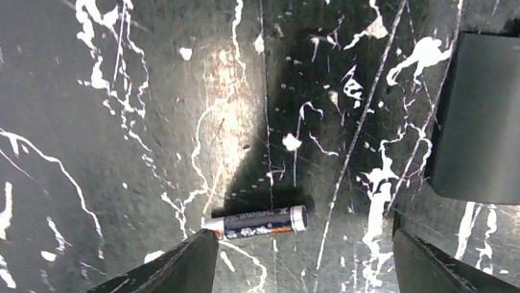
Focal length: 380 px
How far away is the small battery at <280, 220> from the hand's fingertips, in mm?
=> 13 mm.
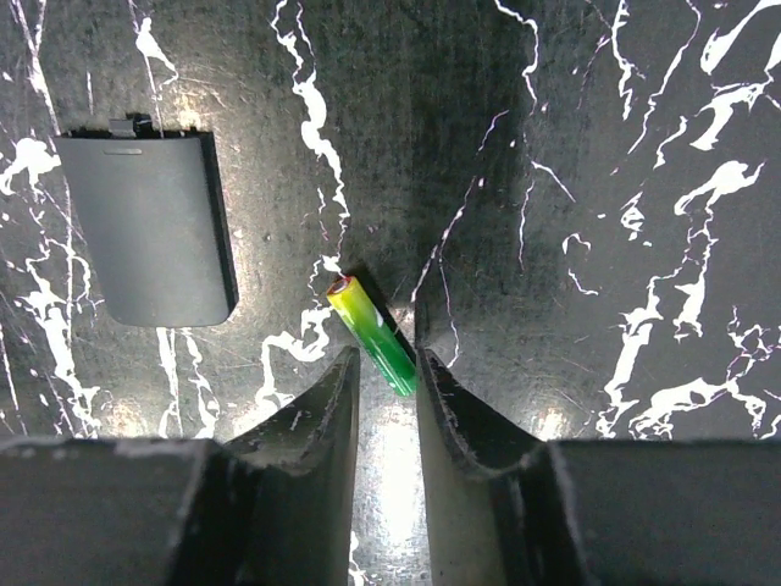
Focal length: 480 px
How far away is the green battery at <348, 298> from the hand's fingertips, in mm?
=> 25 mm.
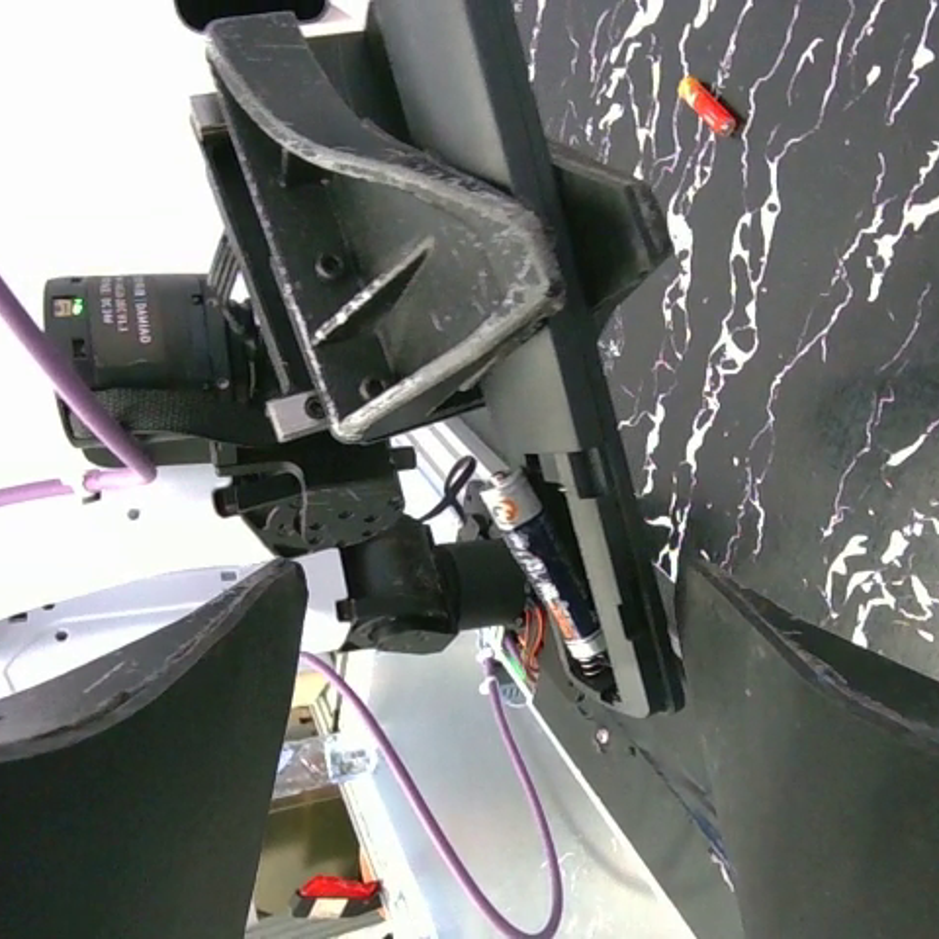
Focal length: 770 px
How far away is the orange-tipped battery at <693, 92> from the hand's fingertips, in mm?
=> 335 mm.
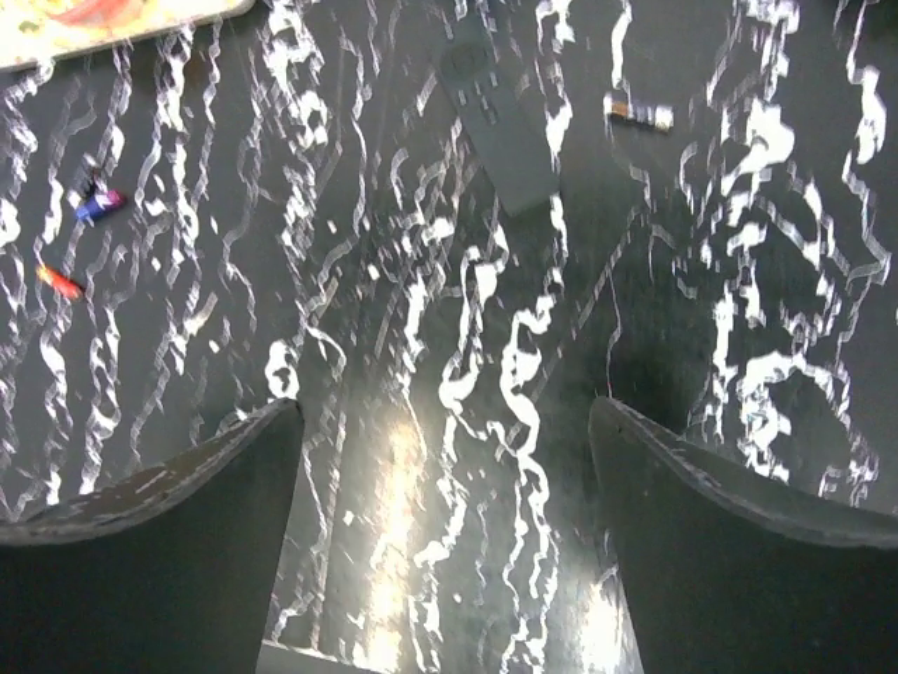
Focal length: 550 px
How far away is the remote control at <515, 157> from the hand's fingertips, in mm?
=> 261 mm.
